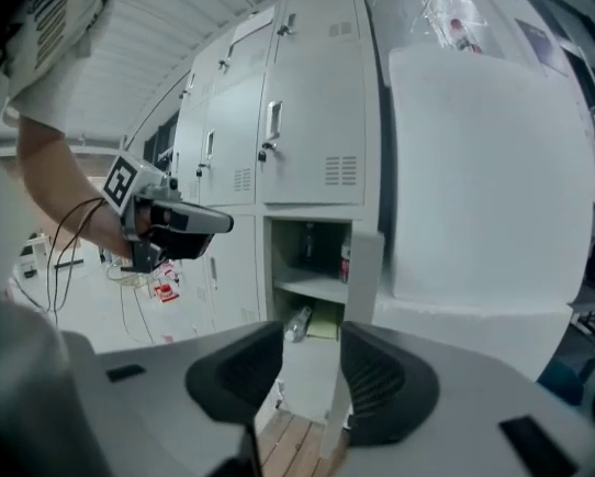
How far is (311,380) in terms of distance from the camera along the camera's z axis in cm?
42.4

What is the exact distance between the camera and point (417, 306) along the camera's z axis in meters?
0.23

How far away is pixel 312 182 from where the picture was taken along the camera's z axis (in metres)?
0.36

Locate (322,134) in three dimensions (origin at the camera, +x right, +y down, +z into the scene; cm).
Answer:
(5.2, -23.2, 33.3)

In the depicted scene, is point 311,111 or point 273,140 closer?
point 311,111

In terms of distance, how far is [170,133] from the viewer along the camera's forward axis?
236.8cm

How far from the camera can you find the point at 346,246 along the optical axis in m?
0.47

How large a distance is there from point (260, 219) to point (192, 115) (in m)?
0.63

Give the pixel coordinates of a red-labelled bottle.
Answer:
(346, 261)

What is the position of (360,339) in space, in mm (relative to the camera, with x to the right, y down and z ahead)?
(36, 58, 83)

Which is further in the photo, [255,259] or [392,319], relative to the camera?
[255,259]

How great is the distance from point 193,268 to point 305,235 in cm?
51.0

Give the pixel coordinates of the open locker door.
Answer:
(359,291)

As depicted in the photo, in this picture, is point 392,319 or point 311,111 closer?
point 392,319

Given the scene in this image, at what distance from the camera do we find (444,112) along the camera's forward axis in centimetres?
17.7

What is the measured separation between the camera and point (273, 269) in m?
0.51

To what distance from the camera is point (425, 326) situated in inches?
8.76

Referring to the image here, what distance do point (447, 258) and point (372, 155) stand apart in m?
0.24

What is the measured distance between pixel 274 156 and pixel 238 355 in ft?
1.36
